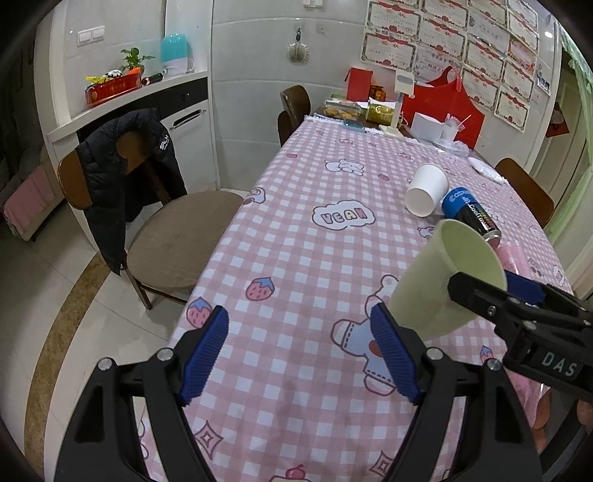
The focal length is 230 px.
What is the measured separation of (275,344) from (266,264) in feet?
0.303

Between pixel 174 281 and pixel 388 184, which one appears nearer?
pixel 388 184

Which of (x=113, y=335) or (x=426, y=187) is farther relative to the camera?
(x=113, y=335)

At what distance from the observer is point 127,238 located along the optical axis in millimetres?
731

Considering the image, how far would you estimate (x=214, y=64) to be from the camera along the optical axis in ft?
3.082

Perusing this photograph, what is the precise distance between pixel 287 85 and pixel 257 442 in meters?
1.353

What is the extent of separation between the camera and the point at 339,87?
37.99 inches

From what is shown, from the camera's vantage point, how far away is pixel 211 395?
0.150 meters

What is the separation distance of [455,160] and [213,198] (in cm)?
89.9

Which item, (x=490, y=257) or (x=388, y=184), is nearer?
(x=490, y=257)

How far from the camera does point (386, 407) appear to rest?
15.3cm

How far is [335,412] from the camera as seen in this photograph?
0.151m

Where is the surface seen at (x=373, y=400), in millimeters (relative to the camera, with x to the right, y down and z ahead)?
(65, 131, 158)

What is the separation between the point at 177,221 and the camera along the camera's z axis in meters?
0.733

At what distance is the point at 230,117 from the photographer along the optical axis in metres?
1.189

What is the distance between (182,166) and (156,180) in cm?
39.8

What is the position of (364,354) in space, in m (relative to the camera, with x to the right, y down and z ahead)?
(0.061, 0.098, 0.189)
